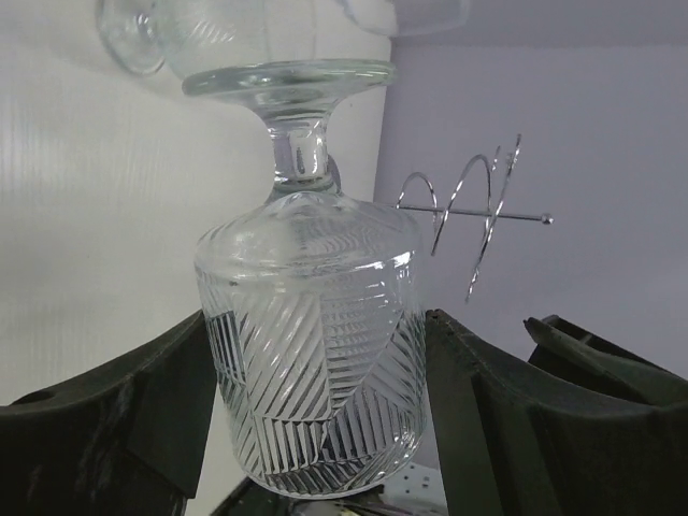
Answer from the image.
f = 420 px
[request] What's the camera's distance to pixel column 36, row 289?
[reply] 23.3 cm
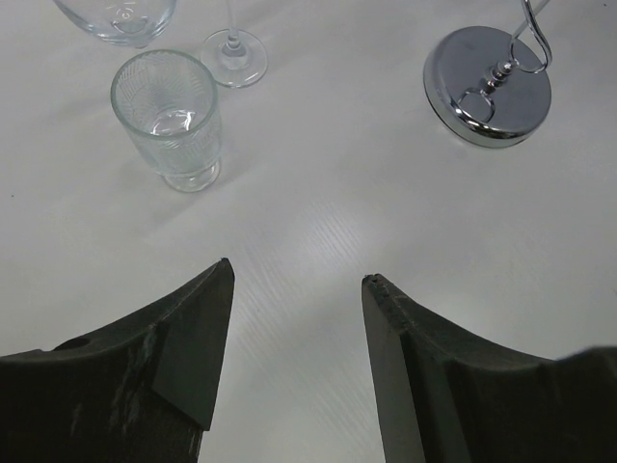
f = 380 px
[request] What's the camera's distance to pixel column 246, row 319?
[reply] 32.7 cm
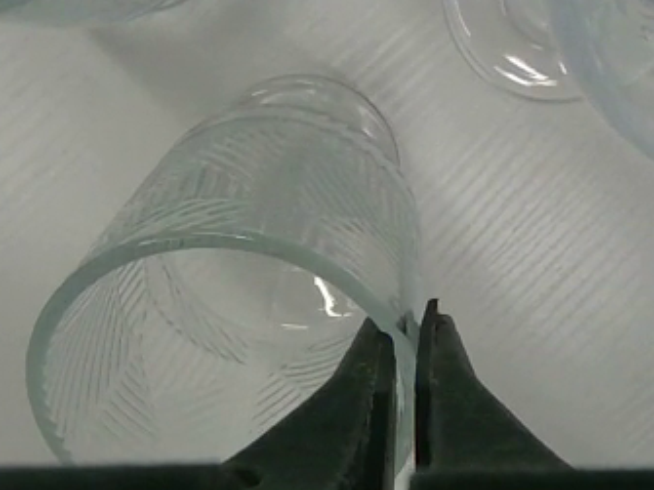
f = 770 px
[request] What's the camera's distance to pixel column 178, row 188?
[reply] 14.4 cm
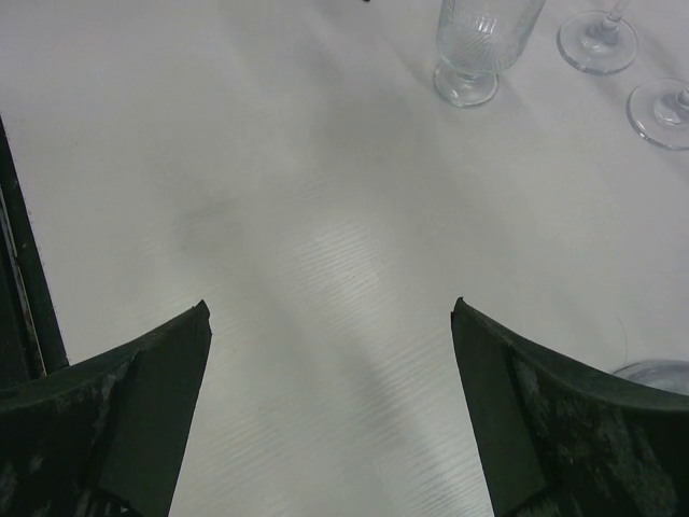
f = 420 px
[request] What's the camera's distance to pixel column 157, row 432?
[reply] 10.8 cm
